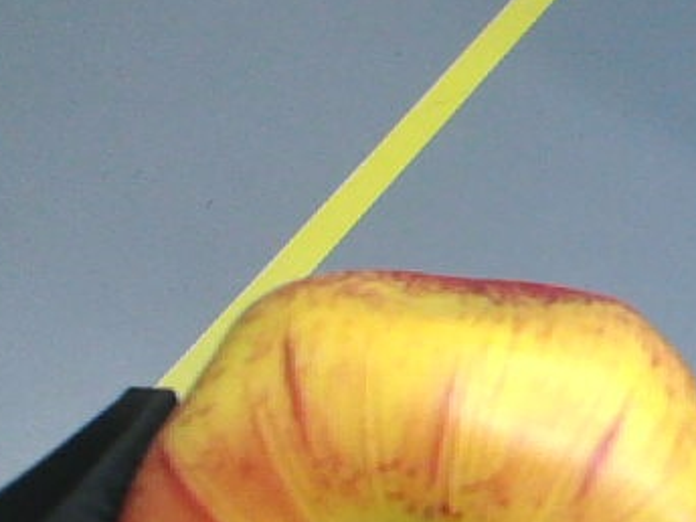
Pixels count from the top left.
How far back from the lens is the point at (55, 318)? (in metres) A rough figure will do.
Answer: 1.37 m
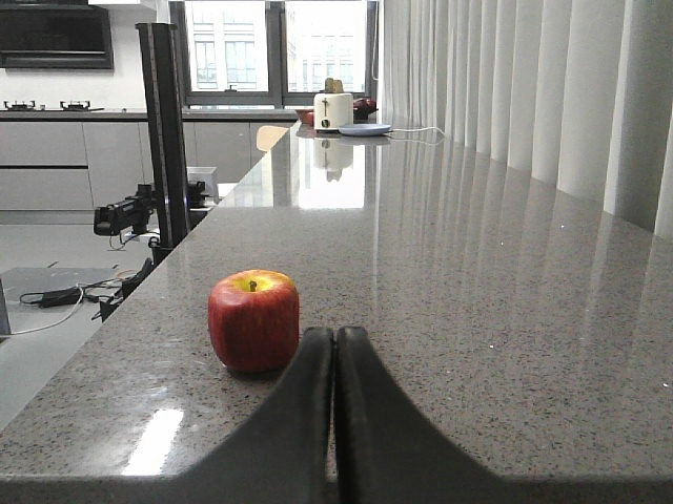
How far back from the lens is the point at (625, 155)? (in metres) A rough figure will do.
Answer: 0.80 m
